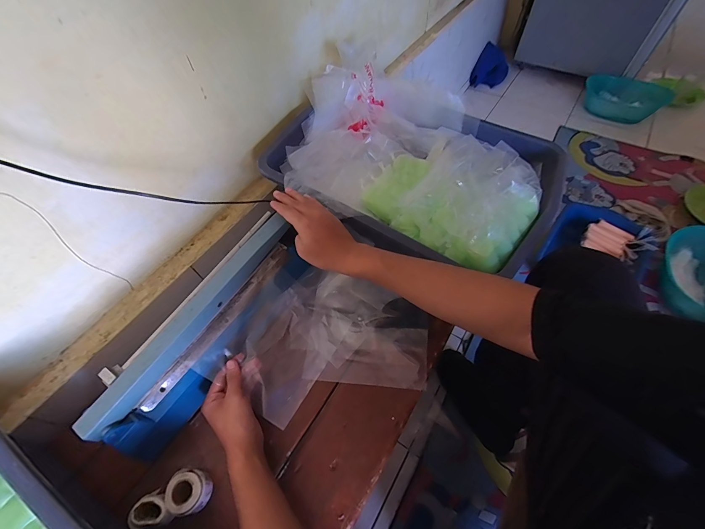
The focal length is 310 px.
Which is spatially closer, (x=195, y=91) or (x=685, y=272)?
(x=195, y=91)

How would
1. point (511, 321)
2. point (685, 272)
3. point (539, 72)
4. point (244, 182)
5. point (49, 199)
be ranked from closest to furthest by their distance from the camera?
point (511, 321) < point (49, 199) < point (244, 182) < point (685, 272) < point (539, 72)

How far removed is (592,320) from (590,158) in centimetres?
122.4

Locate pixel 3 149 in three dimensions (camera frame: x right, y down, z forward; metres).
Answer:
(-0.381, -0.126, 0.341)

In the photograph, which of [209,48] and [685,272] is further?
[685,272]

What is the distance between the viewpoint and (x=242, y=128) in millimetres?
587

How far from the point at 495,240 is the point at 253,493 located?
0.442 metres

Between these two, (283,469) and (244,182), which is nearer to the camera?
(283,469)

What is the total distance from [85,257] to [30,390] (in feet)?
0.693

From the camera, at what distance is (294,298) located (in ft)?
1.754

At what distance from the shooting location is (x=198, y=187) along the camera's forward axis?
56.5 cm

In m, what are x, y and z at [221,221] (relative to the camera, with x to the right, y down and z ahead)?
(-0.263, -0.085, 0.624)

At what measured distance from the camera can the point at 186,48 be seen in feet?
1.485

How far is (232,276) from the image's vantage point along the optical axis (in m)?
0.465

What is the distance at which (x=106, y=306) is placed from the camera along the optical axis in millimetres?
522

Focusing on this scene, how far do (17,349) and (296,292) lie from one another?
39.3cm

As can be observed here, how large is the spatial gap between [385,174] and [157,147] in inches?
14.49

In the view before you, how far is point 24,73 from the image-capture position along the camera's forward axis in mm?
336

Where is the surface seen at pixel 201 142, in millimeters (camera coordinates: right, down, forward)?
(-260, -210, 538)

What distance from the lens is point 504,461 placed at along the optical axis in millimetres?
656

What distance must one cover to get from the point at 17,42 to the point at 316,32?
1.609ft

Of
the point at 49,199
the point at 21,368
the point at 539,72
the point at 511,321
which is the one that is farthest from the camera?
the point at 539,72

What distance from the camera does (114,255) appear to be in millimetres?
494
